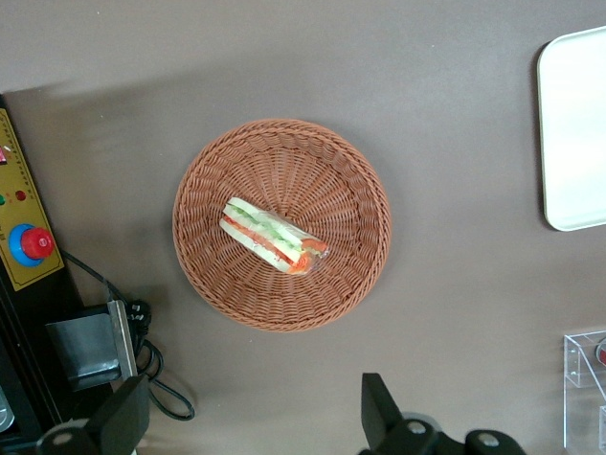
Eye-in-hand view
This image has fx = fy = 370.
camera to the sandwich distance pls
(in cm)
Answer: ~45.3 cm
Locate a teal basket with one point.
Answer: Not in frame
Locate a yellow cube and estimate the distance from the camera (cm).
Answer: Not in view
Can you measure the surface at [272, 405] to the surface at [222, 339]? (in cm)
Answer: ~14.5 cm
